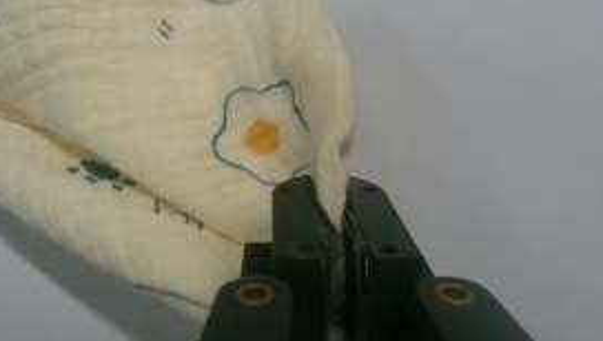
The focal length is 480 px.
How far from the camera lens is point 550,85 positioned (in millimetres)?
170

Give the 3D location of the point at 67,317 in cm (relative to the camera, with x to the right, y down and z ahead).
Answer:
(-7.1, 4.5, 14.1)

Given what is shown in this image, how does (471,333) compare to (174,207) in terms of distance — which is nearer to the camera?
(471,333)

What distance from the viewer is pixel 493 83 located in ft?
0.56

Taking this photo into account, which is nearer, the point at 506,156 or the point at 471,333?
the point at 471,333

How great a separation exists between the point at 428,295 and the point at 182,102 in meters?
0.11

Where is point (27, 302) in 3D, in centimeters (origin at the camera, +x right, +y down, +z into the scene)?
(-8.4, 4.1, 14.3)

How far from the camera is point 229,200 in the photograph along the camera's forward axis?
141 millimetres

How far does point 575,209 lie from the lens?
5.90 inches

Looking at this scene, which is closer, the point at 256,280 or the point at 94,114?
the point at 256,280

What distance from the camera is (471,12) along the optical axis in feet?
0.61

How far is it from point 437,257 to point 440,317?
85mm

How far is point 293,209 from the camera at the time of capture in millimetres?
95

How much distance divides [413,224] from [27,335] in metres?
0.12

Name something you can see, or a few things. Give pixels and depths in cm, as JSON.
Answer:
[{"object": "cloth", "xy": [89, 89], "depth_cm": 14.8}]

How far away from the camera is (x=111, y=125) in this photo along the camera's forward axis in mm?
144

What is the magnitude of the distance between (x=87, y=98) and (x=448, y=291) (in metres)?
0.12

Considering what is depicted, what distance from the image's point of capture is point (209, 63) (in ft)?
0.53
